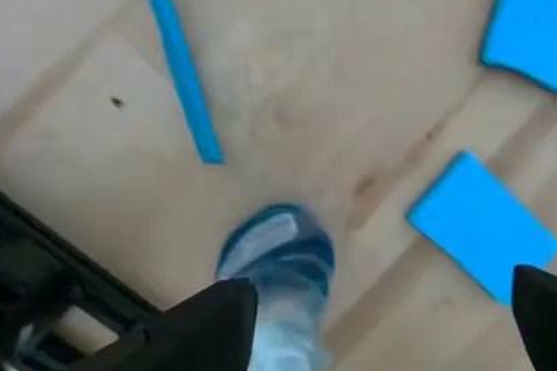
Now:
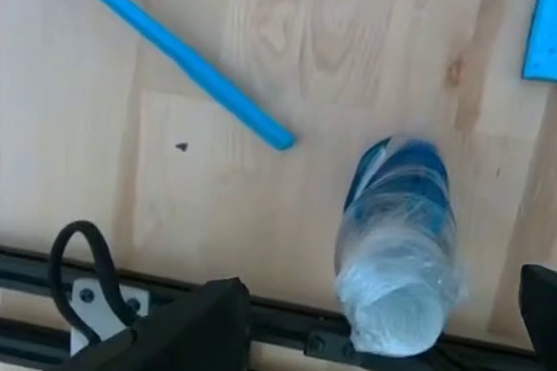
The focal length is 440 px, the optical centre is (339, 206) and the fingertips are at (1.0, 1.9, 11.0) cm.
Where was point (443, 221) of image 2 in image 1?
[321, 307]
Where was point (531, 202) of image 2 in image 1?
[364, 305]
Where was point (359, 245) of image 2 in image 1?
[270, 307]
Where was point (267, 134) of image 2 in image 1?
[201, 142]
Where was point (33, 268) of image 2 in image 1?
out of view
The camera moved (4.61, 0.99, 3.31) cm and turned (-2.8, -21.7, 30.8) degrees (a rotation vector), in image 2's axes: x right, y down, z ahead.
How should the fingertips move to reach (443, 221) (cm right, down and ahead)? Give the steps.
Match in image 1: (321, 307)
Lens distortion: small
Without the rotation = (321, 307) rotated by (2.8, 21.7, -30.8) degrees = (539, 241)
Parallax in x = 539 − 443 = 96 px
Pixels from centre = 539 − 339 = 200 px
Depth = (focal length × move right − pixels from centre × move ahead) / parallax = (440 × 4.61 − 200 × 3.31) / 96 = (2028.4 − 662) / 96 = 1366.4 / 96 = 14.2 cm
Right of the camera = (x − centre x) × depth / focal length = (443 − 339) × 14.2 / 440 = 3.4 cm
Down from the camera = (y − centre y) × depth / focal length = (221 − 206) × 14.2 / 440 = 0.5 cm
Offset = (right, down, depth) − fingertips = (3.4, 0.5, 14.2) − (1.0, 1.9, 11.0) = (2.4, -1.4, 3.2) cm
Would closing now pinch that exact spot? no
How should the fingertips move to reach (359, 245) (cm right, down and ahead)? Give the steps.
Match in image 1: (270, 307)
Lens distortion: small
Without the rotation = (270, 307) rotated by (2.8, 21.7, -30.8) degrees = (489, 265)
Parallax in x = 489 − 359 = 130 px
Pixels from centre = 489 − 339 = 150 px
Depth = (focal length × move right − pixels from centre × move ahead) / parallax = (440 × 4.61 − 150 × 3.31) / 130 = (2028.4 − 496.5) / 130 = 1531.9 / 130 = 11.8 cm
Right of the camera = (x − centre x) × depth / focal length = (359 − 339) × 11.8 / 440 = 0.5 cm
Down from the camera = (y − centre y) × depth / focal length = (245 − 206) × 11.8 / 440 = 1.0 cm
Offset = (right, down, depth) − fingertips = (0.5, 1.0, 11.8) − (1.0, 1.9, 11.0) = (-0.5, -0.9, 0.8) cm
Would closing now pinch that exact spot? maybe
